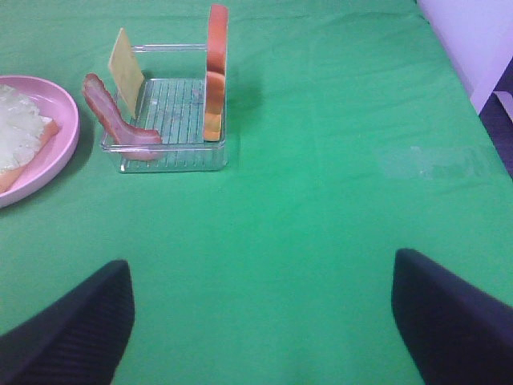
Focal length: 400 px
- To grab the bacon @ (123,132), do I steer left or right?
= left
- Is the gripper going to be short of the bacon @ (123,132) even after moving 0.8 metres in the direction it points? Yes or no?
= no
